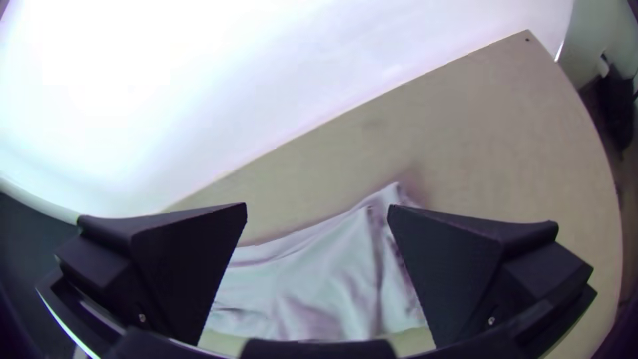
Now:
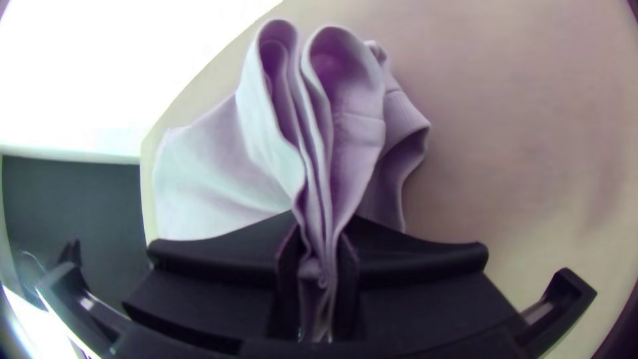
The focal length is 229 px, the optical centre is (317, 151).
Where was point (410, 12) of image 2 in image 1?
[365, 150]
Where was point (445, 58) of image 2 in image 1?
[377, 168]
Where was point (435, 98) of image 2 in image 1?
[374, 182]
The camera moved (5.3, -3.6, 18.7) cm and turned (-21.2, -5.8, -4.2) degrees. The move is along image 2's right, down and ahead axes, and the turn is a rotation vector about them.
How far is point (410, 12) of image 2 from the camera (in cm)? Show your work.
Same point in image 1: (365, 150)
Lens distortion: too large to triangulate
Estimated depth ≈ 9.0 cm
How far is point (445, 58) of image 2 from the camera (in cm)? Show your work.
Same point in image 1: (377, 168)
Lens distortion: too large to triangulate
Estimated depth ≈ 8.1 cm
